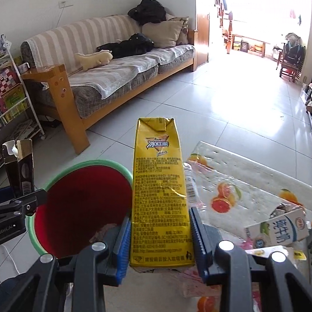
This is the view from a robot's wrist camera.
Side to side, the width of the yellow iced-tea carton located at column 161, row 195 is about 3.5 cm.
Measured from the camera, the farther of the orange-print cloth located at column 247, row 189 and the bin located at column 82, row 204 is the bin.
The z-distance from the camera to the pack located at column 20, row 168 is 14.9 cm.
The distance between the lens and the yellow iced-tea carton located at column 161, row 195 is 11.3 cm.
